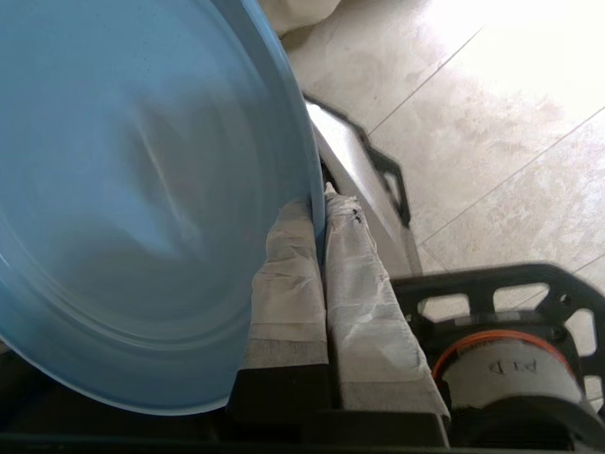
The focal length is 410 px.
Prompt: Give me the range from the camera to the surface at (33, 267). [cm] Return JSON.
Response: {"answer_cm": 18.5}

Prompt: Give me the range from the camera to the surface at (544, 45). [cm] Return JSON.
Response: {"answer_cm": 94.3}

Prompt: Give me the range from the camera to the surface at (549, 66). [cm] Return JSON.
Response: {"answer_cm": 95.7}

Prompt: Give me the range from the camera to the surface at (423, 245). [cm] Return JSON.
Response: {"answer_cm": 119.4}

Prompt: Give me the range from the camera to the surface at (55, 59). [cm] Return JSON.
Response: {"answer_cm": 15.7}

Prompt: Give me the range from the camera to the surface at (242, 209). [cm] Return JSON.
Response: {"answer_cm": 16.5}

